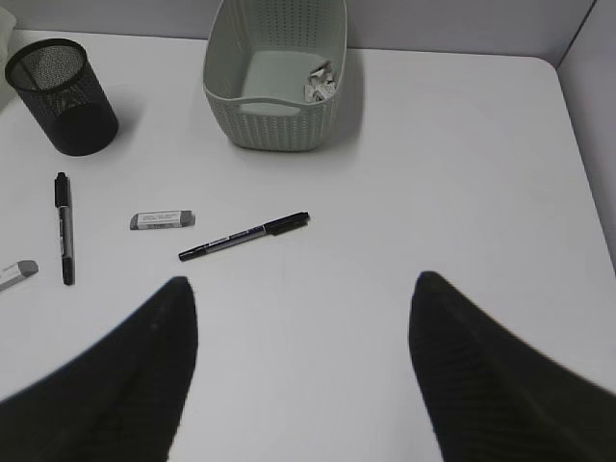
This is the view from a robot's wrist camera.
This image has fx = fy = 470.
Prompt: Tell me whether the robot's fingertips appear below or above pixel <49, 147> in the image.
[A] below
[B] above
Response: A

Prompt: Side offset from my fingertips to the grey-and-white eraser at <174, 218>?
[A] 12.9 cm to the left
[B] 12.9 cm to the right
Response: A

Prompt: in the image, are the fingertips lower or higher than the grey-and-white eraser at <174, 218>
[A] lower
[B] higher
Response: A

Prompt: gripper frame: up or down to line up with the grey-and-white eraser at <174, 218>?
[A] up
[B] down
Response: B

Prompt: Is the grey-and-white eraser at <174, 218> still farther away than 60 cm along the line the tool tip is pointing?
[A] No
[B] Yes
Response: A

